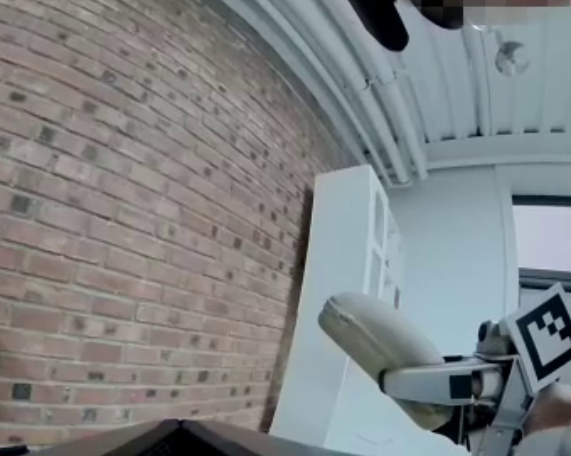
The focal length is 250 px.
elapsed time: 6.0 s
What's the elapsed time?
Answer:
6.0 s
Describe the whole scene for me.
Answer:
The view is tilted, with a brick wall filling the left side and a tall white shelf-like unit standing next to it. A pale, rounded object is at the lower right beside a gripper-like device carrying a black-and-white square marker. White pipes and a ribbed white ceiling run across the top, and there's a window at the right edge.
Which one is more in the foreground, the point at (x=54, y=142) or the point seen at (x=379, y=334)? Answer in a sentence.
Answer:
Of the point seen at (x=379, y=334) and the point at (x=54, y=142), the one nearer the lens is the point seen at (x=379, y=334).
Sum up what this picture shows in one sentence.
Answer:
A tilted indoor view of a brick wall, a white shelving unit and a marker-tagged gripper device next to a pale, rounded object.
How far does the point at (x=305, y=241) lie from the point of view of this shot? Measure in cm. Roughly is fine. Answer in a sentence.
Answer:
In camera coordinates, the point at (x=305, y=241) has a depth of 131 centimeters.
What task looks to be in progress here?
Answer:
Probably handling a pale, rounded object with a gripper
